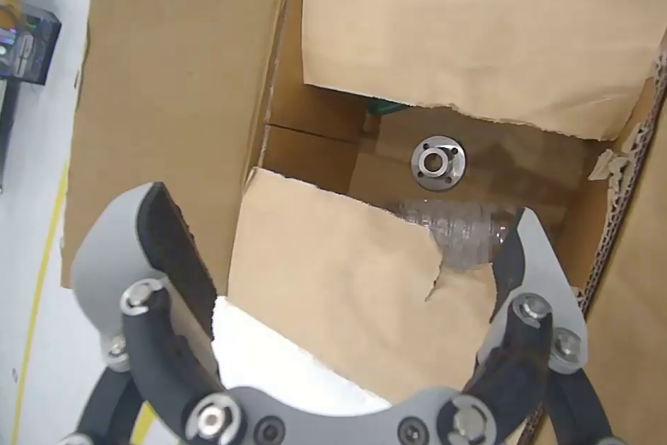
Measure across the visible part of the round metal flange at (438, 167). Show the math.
Real span ≈ 5.8 cm
Endpoints: (438, 135), (438, 191)
Apparent span = 191 - 135 = 56 px
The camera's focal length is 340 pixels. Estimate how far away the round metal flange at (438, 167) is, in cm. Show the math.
Distance from the camera = focal length · real span / apparent span = 340 · 5.8 / 56 = 35.2 cm
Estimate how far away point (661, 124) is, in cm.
14.1
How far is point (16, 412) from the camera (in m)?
2.79
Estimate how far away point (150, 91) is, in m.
0.24
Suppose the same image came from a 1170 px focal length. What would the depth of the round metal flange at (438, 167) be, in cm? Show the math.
Distance from the camera = focal length · real span / apparent span = 1170 · 5.8 / 56 = 121.2 cm
